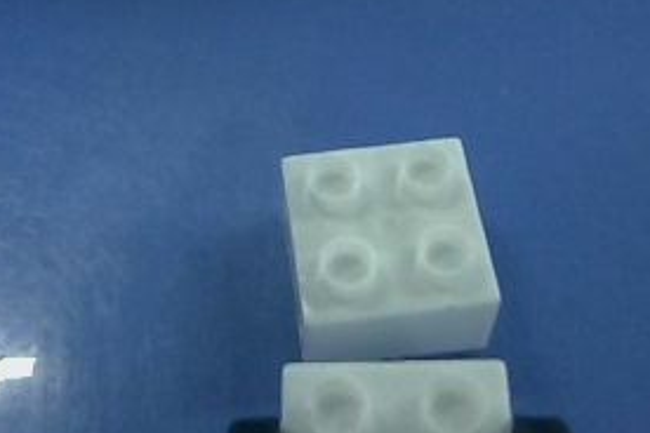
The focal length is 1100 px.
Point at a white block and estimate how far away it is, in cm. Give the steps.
Location: (387, 229)
Edges: (294, 261), (486, 241)
Size in the image = sqrt((486 - 294)^2 + (261 - 241)^2) = 193 px
Real size: about 3.2 cm
Distance from the camera = focal length * real size / size in the image = 1100 * 3.2 / 193 = 18.2 cm
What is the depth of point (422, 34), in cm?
23.3
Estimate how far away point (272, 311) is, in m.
0.195
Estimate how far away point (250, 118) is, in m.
0.220
